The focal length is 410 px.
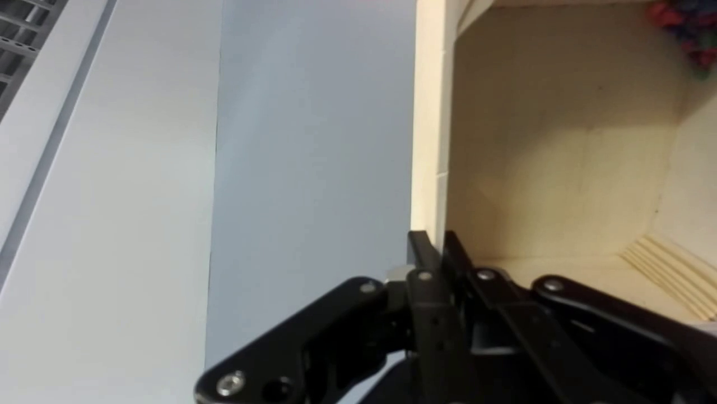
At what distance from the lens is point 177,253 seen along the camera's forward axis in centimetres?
138.5

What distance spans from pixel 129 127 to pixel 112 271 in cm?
62.8

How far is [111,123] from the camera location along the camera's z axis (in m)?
1.60

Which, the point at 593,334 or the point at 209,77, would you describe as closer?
the point at 593,334

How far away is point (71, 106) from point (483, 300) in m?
1.93

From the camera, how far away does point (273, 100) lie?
129.4 cm

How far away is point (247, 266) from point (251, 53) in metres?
0.90

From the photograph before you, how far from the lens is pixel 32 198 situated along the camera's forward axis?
134.0 centimetres

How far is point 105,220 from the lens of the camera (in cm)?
136.3

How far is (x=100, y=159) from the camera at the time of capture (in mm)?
1489

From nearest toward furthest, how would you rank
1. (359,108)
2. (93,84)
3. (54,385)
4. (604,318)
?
1. (604,318)
2. (359,108)
3. (54,385)
4. (93,84)

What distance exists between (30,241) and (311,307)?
1506 mm

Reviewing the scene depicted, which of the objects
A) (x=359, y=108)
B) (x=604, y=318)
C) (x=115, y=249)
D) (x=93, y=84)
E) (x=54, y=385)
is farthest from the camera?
(x=93, y=84)

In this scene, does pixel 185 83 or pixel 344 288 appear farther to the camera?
pixel 185 83

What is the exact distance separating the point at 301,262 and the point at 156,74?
1.40 metres

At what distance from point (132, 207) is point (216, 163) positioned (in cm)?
36.6

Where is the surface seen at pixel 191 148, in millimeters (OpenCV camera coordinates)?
(-687, -226, 1670)

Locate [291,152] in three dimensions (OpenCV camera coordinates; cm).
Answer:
(-18.8, -13.8, 109.9)

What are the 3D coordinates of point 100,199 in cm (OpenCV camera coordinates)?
(-88.6, -1.6, 139.9)

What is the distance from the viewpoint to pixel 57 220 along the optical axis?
1.31 metres

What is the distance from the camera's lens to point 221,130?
5.647 feet

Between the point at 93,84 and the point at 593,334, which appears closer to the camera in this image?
the point at 593,334

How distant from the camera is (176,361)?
3.928 ft
